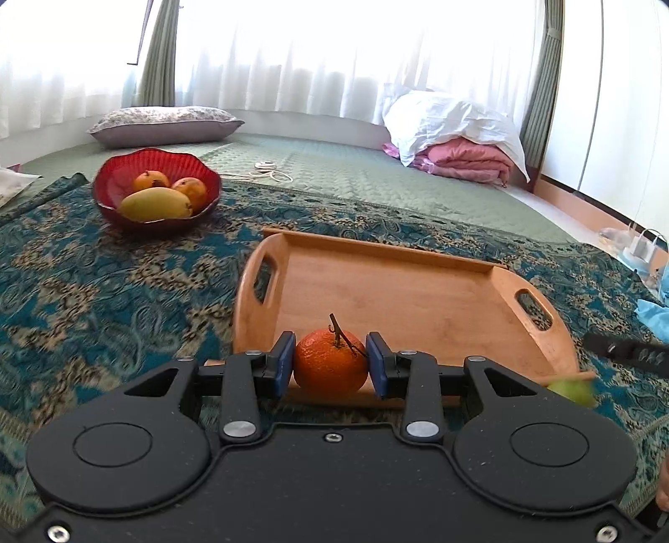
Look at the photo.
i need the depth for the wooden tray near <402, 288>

14.6 in

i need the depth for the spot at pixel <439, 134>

50.4 in

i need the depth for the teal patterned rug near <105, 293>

10.7 in

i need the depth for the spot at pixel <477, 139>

50.9 in

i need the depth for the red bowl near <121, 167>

16.7 in

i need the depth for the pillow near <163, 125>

41.3 in

